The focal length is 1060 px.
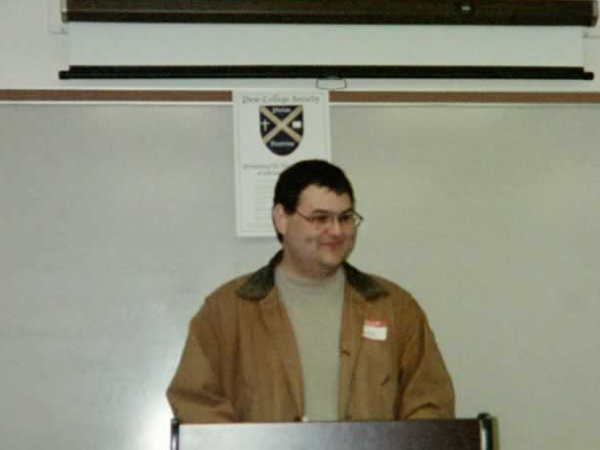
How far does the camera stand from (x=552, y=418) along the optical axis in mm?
3460

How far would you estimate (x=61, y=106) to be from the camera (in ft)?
11.5

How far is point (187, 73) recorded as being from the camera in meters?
3.52

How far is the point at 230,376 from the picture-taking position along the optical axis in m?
2.60

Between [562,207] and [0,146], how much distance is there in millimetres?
1869

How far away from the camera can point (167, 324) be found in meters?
3.42

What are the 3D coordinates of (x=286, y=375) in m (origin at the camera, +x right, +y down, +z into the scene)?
(-0.03, 0.36, 2.60)

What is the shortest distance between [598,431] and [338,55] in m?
1.51

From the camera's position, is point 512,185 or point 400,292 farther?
point 512,185

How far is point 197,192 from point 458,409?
1104 mm

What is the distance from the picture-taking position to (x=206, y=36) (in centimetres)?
353

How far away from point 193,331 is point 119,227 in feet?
3.09

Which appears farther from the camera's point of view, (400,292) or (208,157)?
(208,157)

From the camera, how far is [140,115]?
350cm

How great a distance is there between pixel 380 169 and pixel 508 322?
0.66m

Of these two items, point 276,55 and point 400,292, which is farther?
point 276,55

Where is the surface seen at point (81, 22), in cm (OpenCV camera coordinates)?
(-72, -67, 351)

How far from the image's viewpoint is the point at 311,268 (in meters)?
2.71

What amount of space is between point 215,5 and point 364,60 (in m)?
0.53

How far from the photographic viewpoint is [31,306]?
3.40 meters

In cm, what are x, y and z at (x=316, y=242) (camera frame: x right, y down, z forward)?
(4, 4, 266)
